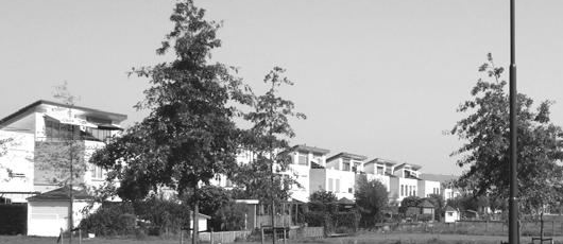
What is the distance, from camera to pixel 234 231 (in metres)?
50.6

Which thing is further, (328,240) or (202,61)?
(328,240)

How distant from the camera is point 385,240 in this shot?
50731 mm

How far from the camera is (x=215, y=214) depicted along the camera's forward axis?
180 feet

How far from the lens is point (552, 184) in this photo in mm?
27584

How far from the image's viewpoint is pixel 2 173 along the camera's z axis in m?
56.8

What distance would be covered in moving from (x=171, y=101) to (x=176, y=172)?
1.55 meters

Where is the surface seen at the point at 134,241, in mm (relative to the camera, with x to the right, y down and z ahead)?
(-8332, 6782, 45508)

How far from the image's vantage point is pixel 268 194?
119 feet

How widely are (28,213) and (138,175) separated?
3548 centimetres

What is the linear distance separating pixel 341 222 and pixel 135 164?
177 feet

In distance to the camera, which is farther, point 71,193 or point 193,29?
point 71,193

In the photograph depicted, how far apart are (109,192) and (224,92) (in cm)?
1573

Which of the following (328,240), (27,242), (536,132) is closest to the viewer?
(536,132)

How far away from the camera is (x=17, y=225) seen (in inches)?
1948

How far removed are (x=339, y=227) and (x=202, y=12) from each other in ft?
163

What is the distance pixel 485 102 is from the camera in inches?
1025

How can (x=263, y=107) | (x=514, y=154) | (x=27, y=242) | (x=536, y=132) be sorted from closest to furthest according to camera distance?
(x=514, y=154) < (x=536, y=132) < (x=263, y=107) < (x=27, y=242)

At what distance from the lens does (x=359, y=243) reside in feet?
154

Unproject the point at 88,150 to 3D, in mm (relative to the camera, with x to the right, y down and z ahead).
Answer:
(-10092, 1482, 42297)

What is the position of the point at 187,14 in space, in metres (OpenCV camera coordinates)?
(-2.14, -2.46, 18.35)

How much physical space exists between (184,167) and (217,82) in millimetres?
2010

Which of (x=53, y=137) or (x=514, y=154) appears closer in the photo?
(x=514, y=154)
